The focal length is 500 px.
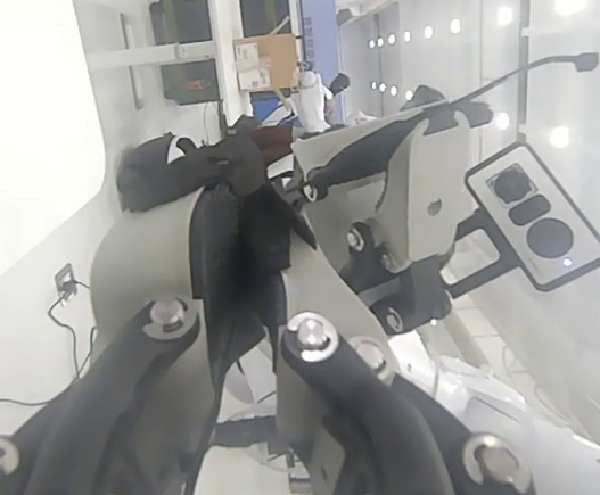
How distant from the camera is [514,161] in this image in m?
0.249

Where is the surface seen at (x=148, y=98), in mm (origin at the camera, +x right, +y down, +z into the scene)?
(-878, -865, 2753)

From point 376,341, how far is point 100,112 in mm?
2291

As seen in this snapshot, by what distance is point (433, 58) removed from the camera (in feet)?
21.664

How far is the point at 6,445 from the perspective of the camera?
0.072 meters

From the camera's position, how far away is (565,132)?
5398mm

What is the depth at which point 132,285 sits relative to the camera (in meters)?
0.110

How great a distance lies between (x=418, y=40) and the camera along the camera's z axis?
21.598 feet

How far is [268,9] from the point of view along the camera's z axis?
3087mm

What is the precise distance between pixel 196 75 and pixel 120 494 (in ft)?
11.008

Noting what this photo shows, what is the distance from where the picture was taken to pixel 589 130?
16.855 ft

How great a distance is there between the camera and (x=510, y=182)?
0.808 feet

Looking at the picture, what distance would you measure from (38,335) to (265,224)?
1.663 meters

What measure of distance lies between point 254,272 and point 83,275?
1.904 metres

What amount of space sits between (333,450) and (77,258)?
192.0 centimetres

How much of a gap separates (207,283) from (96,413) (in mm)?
40

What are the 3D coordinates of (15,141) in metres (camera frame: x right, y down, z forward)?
(-0.203, -0.076, 0.335)

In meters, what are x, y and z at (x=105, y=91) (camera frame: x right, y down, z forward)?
(-0.892, -0.717, 2.165)
